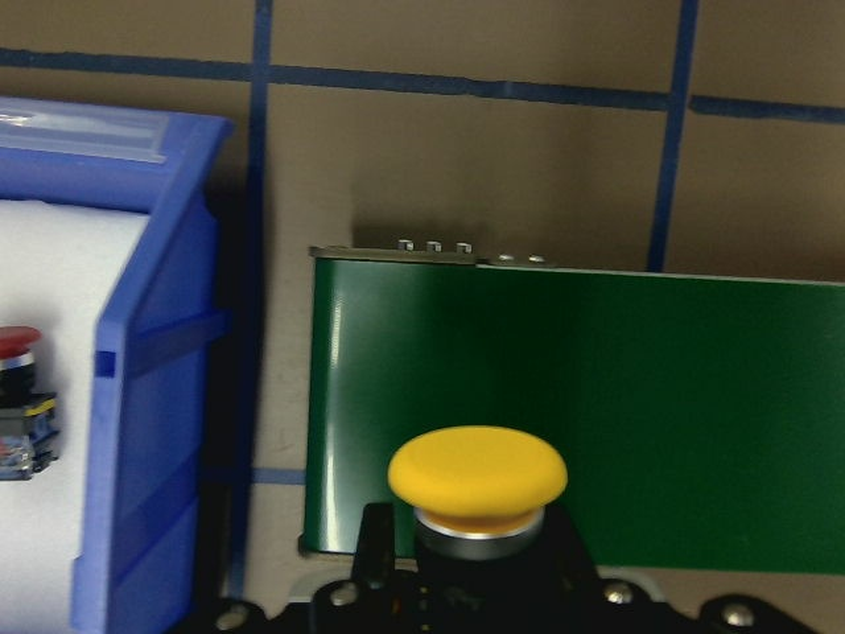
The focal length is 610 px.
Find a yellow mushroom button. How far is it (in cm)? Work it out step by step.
Pixel: (477, 478)
Edges: (388, 474), (566, 483)
Size in pixels = sqrt((566 - 388)^2 + (483 - 474)^2) = 178 px
Physical size: about 4.3 cm
Depth = focal length * physical size / size in pixels = 610 * 4.3 / 178 = 14.7 cm
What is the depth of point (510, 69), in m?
0.35
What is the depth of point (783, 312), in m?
0.30
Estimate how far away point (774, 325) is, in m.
0.30
